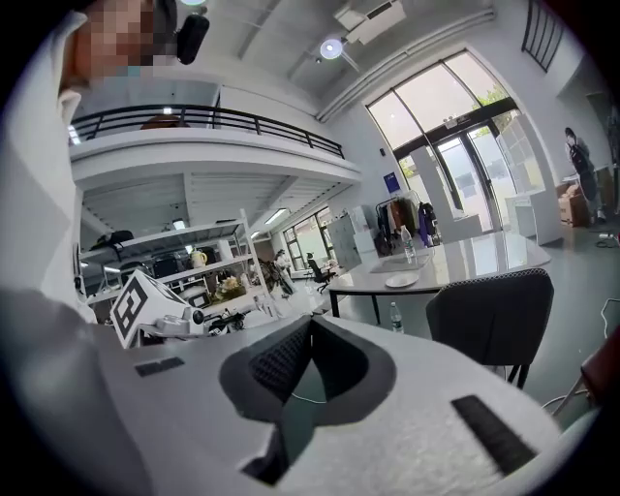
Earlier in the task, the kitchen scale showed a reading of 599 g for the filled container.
Please estimate how far point (305,130) lies from the plate @ (401,281). Roughly 3.80 m.
what is distance of point (404,189) to the camera It's about 3.01 m away.
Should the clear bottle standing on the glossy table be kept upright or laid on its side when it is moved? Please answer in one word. Upright
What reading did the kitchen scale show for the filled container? The kitchen scale showed a reading of 599 g.
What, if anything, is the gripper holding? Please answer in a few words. Nothing; it is empty.
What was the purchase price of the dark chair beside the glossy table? The price of the chair cannot be determined from the photo.
Quick one: point (387,183) nearer the lens than the plate @ (401,281)? Return a boolean. False
